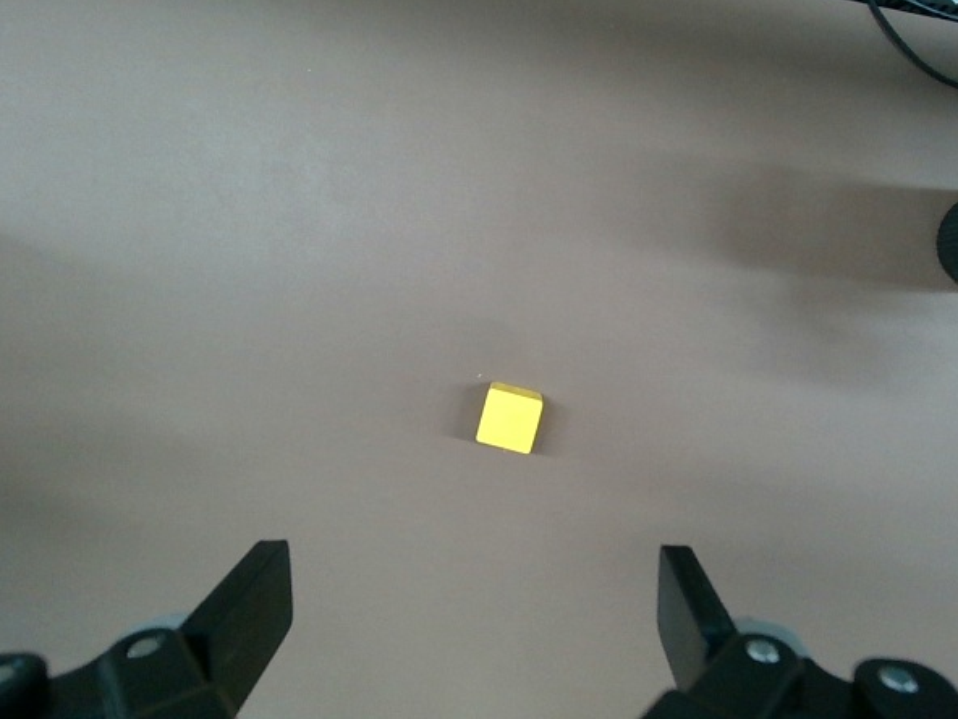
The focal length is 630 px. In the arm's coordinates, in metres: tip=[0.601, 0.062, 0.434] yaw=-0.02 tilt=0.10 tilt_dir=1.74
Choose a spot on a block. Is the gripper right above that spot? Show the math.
Block: pixel (510, 420)
Spot straight below the gripper: (514, 388)
Error right in the image ≈ -0.003 m
Error up in the image ≈ -0.025 m
Image right, in the arm's axes = (cos(yaw), sin(yaw)) = (cos(-0.02), sin(-0.02)) = (1.000, -0.020)
Image up, in the arm's axes = (-sin(yaw), cos(yaw)) = (0.020, 1.000)
Move = error right × image right + error up × image up = -0.003 × (1.000, -0.020) + (-0.025) × (0.020, 1.000) = (-0.004, -0.025) m
Target = tip + move = (0.601, 0.062) + (-0.004, -0.025) = (0.597, 0.037) m
Distance to move = √((-0.004)² + (-0.025)²) = 0.025 m
Lined up (within 0.02 m)? 0.025 ≥ 0.02, so no
